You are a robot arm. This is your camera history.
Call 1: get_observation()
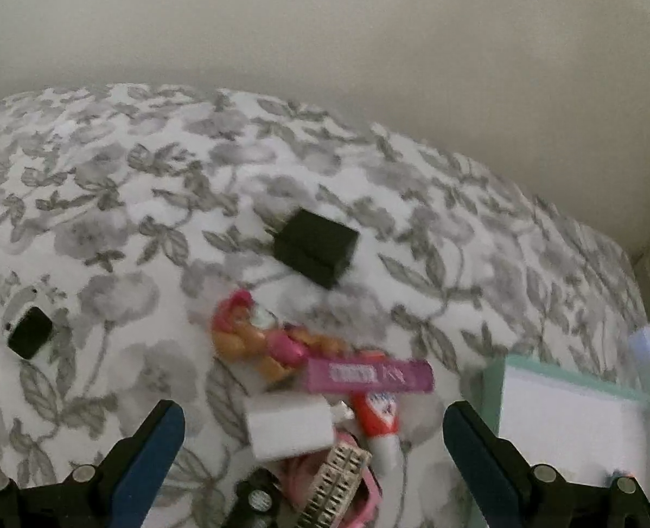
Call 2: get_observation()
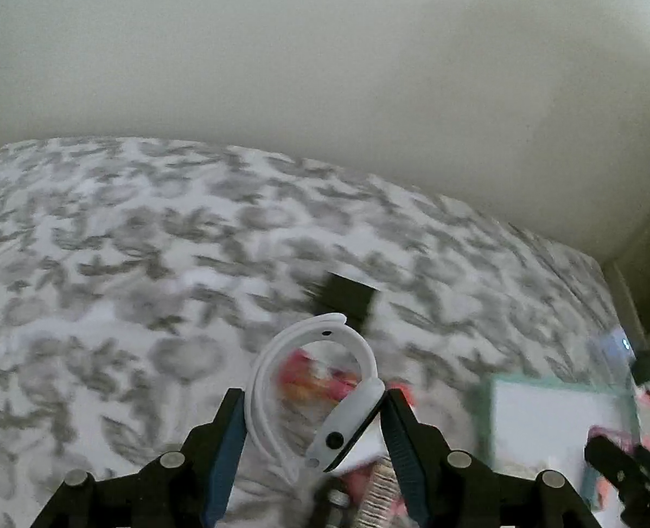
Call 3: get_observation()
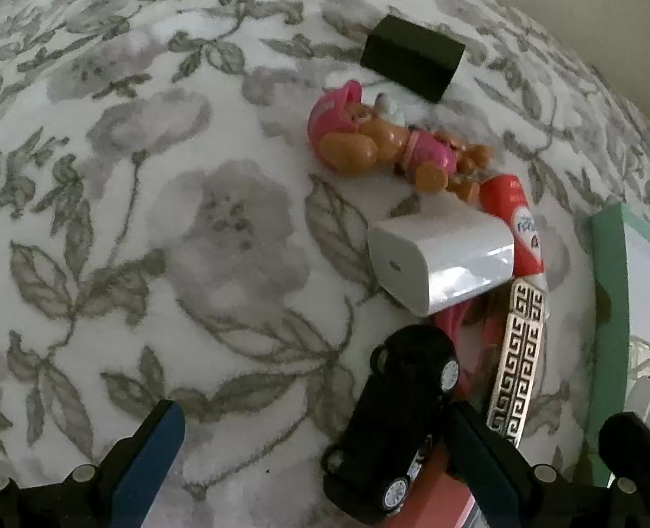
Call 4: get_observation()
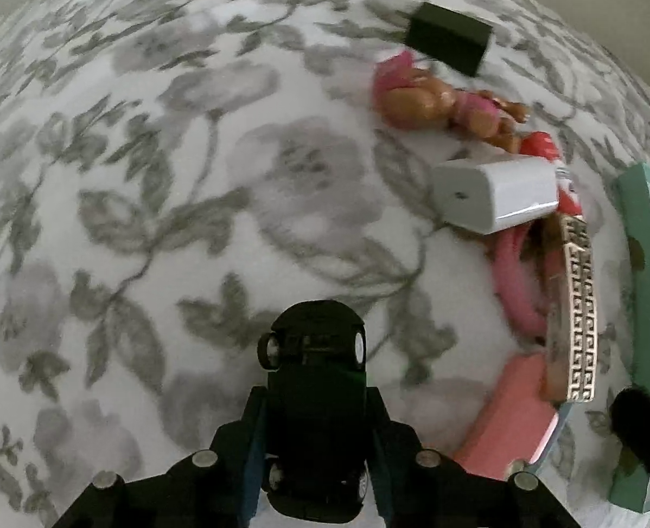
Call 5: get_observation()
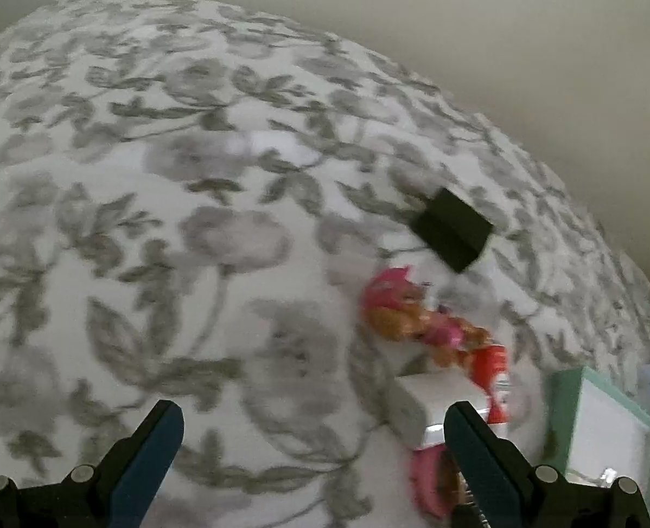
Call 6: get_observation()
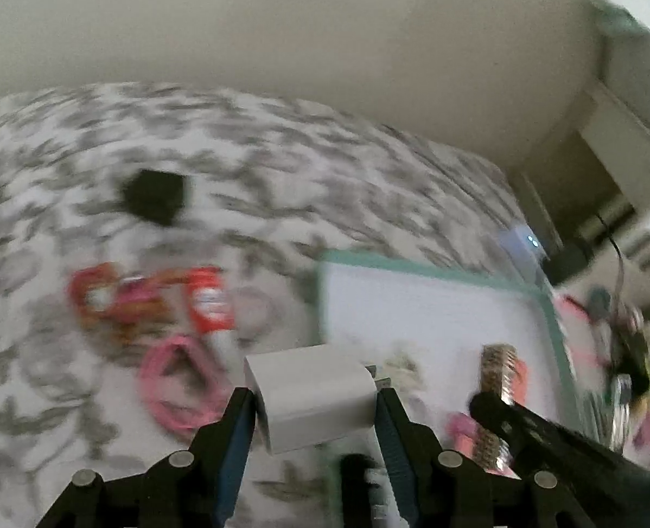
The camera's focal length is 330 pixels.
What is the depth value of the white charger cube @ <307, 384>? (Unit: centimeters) ~10.6 cm
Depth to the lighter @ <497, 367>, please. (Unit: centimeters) ~18.1 cm
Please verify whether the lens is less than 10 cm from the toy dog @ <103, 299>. Nope
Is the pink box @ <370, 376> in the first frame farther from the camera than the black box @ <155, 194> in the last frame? Nope
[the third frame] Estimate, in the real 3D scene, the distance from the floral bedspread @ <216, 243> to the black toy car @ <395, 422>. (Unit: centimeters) ~9.7 cm
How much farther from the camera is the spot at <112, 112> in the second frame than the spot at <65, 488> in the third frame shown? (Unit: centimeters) 40.8 cm
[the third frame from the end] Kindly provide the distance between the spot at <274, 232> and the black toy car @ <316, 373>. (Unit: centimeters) ~6.4 cm
